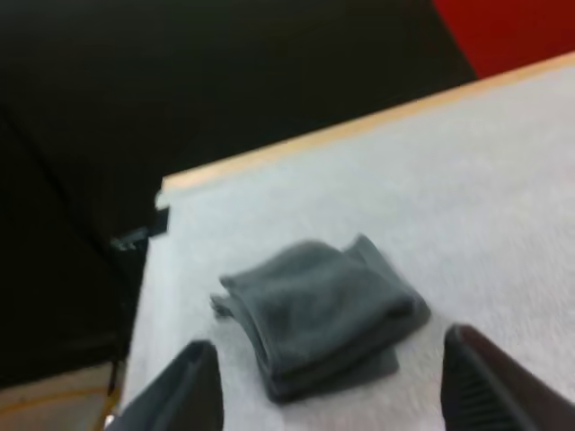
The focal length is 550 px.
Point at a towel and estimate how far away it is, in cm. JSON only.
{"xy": [322, 312], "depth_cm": 48.2}
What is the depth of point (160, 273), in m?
0.668
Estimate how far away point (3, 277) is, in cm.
125.5
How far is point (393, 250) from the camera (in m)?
0.579
